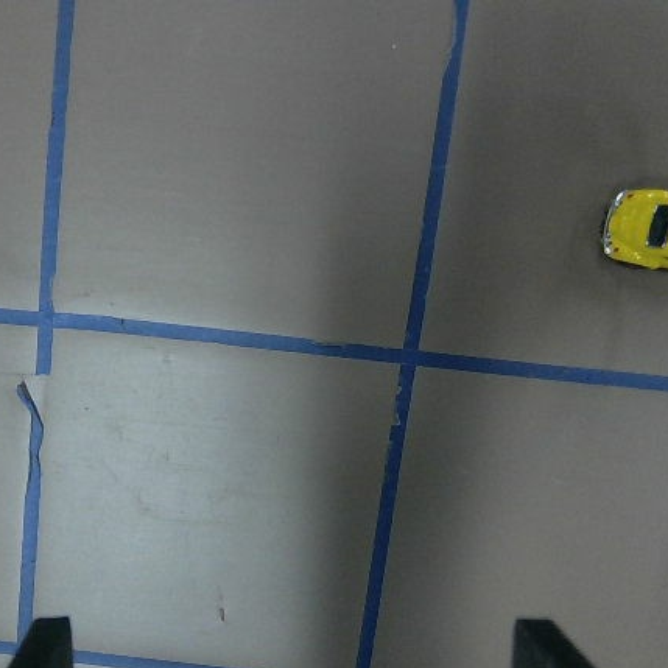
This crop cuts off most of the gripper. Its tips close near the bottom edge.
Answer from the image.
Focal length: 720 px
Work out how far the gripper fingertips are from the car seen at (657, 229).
38.8 cm

